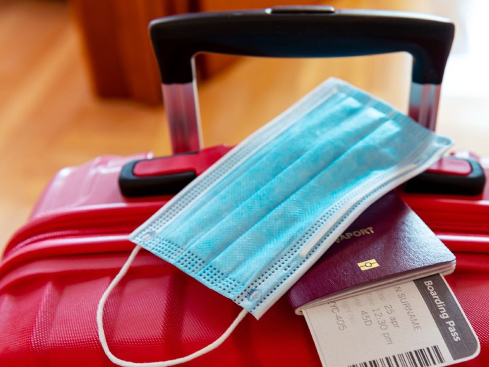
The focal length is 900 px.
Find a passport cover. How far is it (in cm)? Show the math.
Position in the image: (374, 253)
Edge pixels: (288, 291), (430, 230)
Apparent size = sqrt((430 - 288)^2 + (291 - 230)^2) = 155 px
Physical size: about 8.7 cm
Distance = focal length * physical size / apparent size = 900 * 8.7 / 155 = 50.5 cm
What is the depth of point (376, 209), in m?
0.54
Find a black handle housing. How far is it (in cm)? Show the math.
Position in the image: (301, 36)
Edge pixels: (152, 36), (451, 36)
Apparent size = 451 - 152 = 299 px
Physical size: about 17.9 cm
Distance = focal length * physical size / apparent size = 900 * 17.9 / 299 = 53.9 cm
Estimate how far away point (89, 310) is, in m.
0.51
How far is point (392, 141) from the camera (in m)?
0.57
